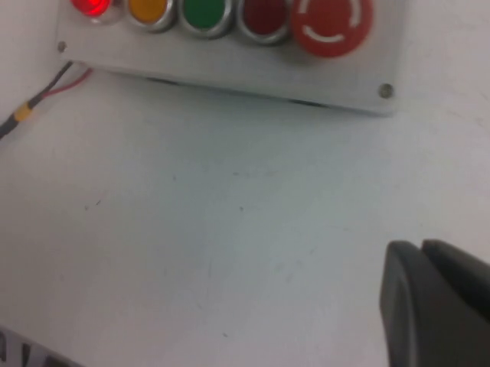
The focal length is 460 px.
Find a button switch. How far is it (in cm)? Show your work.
Pixel: (331, 28)
Edges: (292, 28), (370, 28)
Span in pixels = 370 − 292 = 78 px
True span ≈ 3.6 cm
Depth = focal length × true span / span in pixels = 460 × 3.6 / 78 = 21.2 cm
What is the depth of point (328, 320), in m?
0.31
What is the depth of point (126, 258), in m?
0.35
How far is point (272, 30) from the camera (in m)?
0.23
